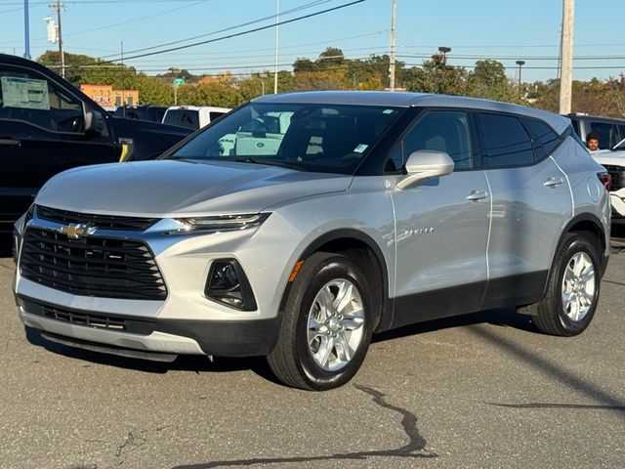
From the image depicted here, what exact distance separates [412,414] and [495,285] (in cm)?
175

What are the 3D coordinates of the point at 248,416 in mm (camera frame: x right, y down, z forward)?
(-353, 1006, 4945)

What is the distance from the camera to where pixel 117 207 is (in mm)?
4984

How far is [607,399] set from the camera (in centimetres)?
565

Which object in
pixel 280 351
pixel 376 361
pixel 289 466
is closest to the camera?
pixel 289 466

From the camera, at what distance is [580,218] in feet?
24.0

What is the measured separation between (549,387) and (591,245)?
2126 mm

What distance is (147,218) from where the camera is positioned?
488 cm

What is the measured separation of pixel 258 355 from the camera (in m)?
5.05

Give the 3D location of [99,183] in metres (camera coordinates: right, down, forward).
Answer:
(-1.27, -0.31, 5.35)

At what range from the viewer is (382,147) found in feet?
19.3

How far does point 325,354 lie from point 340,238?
705 mm

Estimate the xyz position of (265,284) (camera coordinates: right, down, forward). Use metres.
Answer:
(-0.26, 0.28, 4.95)

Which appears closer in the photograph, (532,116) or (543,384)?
(543,384)

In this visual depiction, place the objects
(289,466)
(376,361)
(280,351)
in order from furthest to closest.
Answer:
(376,361)
(280,351)
(289,466)

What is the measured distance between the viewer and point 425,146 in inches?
246

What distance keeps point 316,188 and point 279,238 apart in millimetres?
534

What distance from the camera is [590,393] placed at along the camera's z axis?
227 inches

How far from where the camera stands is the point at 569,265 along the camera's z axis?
7.38 m

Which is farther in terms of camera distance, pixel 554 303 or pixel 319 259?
pixel 554 303

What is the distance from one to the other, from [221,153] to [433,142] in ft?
4.97

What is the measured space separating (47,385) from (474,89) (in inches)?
1874

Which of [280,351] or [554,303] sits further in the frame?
[554,303]
